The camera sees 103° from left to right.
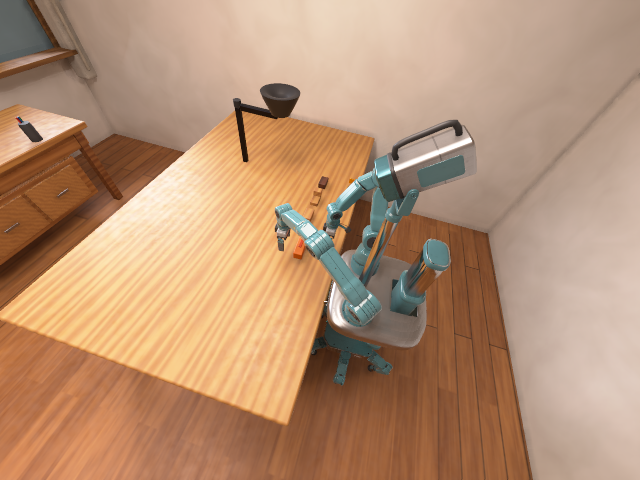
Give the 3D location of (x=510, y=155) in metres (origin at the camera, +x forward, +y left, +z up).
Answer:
(2.213, -1.649, 0.732)

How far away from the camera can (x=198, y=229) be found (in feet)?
5.020

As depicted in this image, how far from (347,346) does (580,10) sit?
8.150ft

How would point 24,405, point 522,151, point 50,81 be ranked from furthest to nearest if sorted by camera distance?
point 50,81
point 522,151
point 24,405

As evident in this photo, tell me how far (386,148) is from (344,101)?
58.6cm

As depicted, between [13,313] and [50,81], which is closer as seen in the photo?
[13,313]

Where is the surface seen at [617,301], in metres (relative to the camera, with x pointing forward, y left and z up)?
(1.387, -1.615, -0.334)

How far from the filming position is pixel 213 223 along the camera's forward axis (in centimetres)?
157.0

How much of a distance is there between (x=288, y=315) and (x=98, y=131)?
12.004 ft

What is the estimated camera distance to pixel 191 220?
1.568m

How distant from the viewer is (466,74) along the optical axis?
6.195 feet

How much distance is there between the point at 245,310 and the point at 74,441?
1.350 m

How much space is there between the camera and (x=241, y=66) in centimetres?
229.4

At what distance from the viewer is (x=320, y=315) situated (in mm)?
1271

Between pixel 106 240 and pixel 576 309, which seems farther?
pixel 576 309

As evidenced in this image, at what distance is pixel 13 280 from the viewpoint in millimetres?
2021

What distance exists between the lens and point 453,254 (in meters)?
2.635

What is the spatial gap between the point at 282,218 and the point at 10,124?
2537 mm

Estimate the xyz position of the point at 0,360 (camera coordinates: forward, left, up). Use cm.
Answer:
(168.2, 210.3, -79.3)

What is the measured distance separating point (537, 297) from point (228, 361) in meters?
2.203

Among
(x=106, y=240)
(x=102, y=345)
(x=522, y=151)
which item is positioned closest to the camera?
(x=102, y=345)

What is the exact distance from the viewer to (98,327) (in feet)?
3.725

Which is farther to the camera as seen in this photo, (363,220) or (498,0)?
(363,220)
